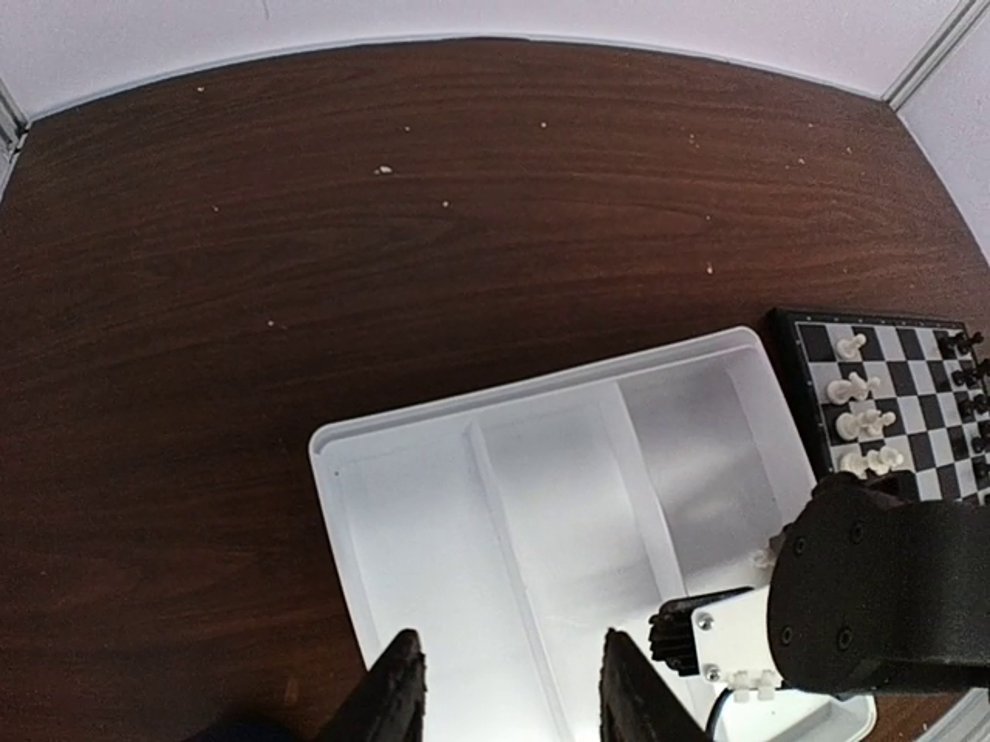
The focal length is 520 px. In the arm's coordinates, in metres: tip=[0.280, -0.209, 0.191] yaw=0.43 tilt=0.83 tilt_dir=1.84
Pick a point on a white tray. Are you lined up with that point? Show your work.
White tray: at (511, 521)
Where the gripper would land if lowered straight down: (454, 615)
Gap right in the picture ≈ 0.029 m
Gap up in the picture ≈ 0.052 m
Picture right, in the arm's axes = (cos(yaw), sin(yaw)) = (cos(0.43), sin(0.43)) = (0.909, 0.417)
Picture up, in the arm's axes = (-sin(yaw), cos(yaw)) = (-0.417, 0.909)
Move = gap right · picture right + gap up · picture up = 0.029 · (0.909, 0.417) + 0.052 · (-0.417, 0.909) = (0.005, 0.059) m
Goal = tip + move = (0.280, -0.209) + (0.005, 0.059) = (0.285, -0.150) m
Length of the move = √(0.005² + 0.059²) = 0.059 m
Lined up (within 0.02 m)? 0.059 ≥ 0.02, so no
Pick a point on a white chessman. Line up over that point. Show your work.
White chessman: at (846, 348)
Where the gripper would land if lowered straight down: (454, 615)
Gap right in the picture ≈ 0.286 m
Gap up in the picture ≈ 0.173 m
Picture right, in the arm's axes = (cos(yaw), sin(yaw)) = (cos(0.43), sin(0.43)) = (0.909, 0.417)
Picture up, in the arm's axes = (-sin(yaw), cos(yaw)) = (-0.417, 0.909)
Move = gap right · picture right + gap up · picture up = 0.286 · (0.909, 0.417) + 0.173 · (-0.417, 0.909) = (0.188, 0.277) m
Goal = tip + move = (0.280, -0.209) + (0.188, 0.277) = (0.468, 0.068) m
Length of the move = √(0.188² + 0.277²) = 0.335 m
Lined up before moving (within 0.02 m)? 0.335 ≥ 0.02, so no
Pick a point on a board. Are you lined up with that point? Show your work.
Board: at (902, 354)
Where the gripper would land if lowered straight down: (454, 615)
Gap right in the picture ≈ 0.366 m
Gap up in the picture ≈ 0.177 m
Picture right, in the arm's axes = (cos(yaw), sin(yaw)) = (cos(0.43), sin(0.43)) = (0.909, 0.417)
Picture up, in the arm's axes = (-sin(yaw), cos(yaw)) = (-0.417, 0.909)
Move = gap right · picture right + gap up · picture up = 0.366 · (0.909, 0.417) + 0.177 · (-0.417, 0.909) = (0.259, 0.314) m
Goal = tip + move = (0.280, -0.209) + (0.259, 0.314) = (0.539, 0.105) m
Length of the move = √(0.259² + 0.314²) = 0.407 m
Lined up (within 0.02 m)? 0.407 ≥ 0.02, so no
